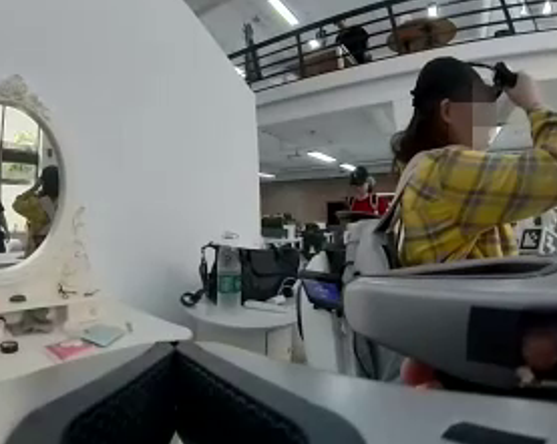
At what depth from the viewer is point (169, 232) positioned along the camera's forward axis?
1.384 meters

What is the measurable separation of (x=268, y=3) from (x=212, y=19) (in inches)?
42.01

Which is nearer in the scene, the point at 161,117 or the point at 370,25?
the point at 161,117

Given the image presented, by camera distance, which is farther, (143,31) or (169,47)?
(169,47)

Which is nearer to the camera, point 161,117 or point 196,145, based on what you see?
point 161,117

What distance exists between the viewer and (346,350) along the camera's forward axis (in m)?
0.694

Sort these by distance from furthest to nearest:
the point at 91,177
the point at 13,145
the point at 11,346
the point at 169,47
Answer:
the point at 169,47
the point at 91,177
the point at 13,145
the point at 11,346

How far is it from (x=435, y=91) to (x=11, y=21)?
131.4cm

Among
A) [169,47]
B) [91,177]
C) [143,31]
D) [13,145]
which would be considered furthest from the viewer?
[169,47]

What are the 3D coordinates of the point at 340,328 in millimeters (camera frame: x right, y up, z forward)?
(149, -242, 712)

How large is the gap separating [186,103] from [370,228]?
3.902ft

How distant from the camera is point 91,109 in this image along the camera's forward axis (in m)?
0.961

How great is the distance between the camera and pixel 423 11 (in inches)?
147.21

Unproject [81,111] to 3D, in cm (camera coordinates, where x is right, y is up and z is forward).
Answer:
(-71.1, 42.1, 91.8)

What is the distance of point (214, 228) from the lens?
1728mm

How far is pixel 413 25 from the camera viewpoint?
3.775 m

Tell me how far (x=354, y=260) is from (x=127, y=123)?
3.352 feet

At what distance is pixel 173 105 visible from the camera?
140.5 cm

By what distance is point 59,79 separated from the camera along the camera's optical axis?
82.3 centimetres

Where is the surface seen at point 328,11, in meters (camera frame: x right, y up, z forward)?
(1.118, 3.699, 4.947)

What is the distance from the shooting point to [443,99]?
0.730 meters

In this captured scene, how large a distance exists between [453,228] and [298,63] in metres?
4.306

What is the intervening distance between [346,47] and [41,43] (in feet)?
13.533
